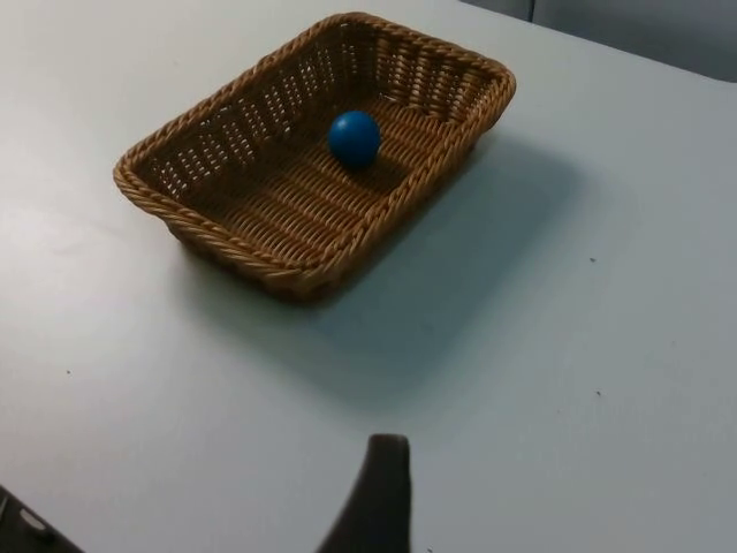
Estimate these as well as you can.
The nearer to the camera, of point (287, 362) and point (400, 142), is point (287, 362).
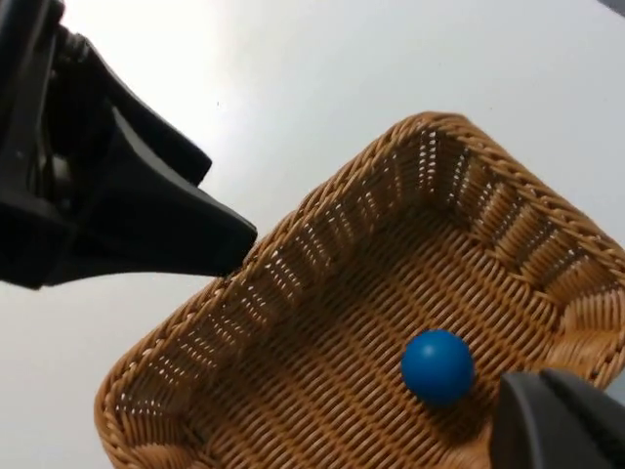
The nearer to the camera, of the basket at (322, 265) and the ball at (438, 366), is the ball.
